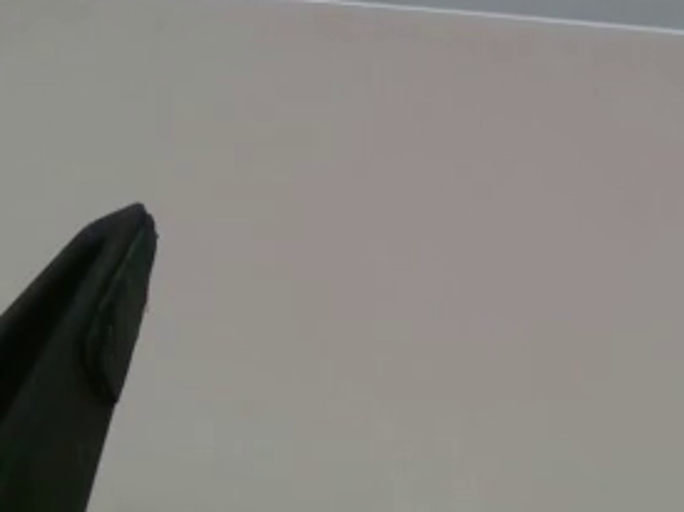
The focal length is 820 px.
Going by depth from the camera, is the surface at (68, 351) the nearer one relative to the surface at (152, 172)? Yes or no? yes
Say the depth of the surface at (242, 456). A rough figure will do. About 350 millimeters.
Checking: how far is the surface at (588, 132) from my camera right now? A rough figure will do. About 505 millimeters.
If I'm looking through this camera, how far away is the surface at (187, 177)? A rough figure will do. Roughly 487 millimeters from the viewpoint.
Does the surface at (319, 214) sit beyond the 300 millimeters mark from the camera? Yes or no? yes
Would the surface at (451, 207) be more than 200 millimeters from the camera in this shot? Yes or no? yes
